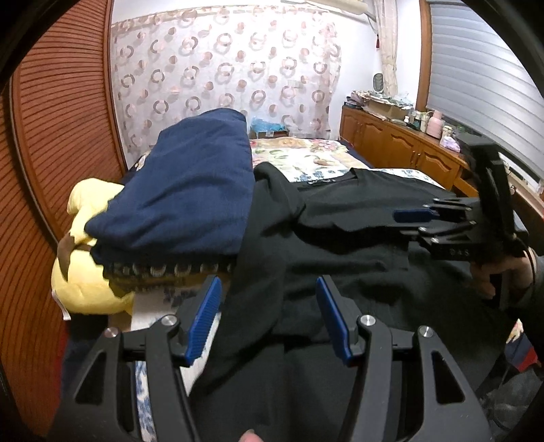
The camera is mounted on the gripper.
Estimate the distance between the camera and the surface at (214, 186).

20.4 cm

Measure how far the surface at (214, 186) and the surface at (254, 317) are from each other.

13.2 cm

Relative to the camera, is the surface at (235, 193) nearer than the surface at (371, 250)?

Yes

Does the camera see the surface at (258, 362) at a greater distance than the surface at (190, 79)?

No

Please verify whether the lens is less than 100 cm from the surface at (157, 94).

No

